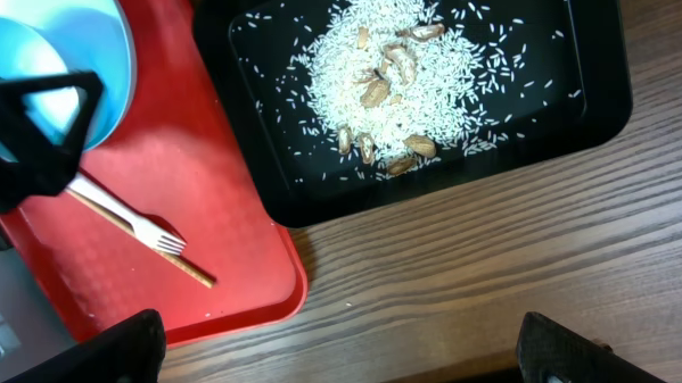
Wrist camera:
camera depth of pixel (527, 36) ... 0.268 meters
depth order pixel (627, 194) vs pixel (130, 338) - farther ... Pixel (627, 194)
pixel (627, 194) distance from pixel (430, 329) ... 0.204 meters
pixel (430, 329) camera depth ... 0.359 meters
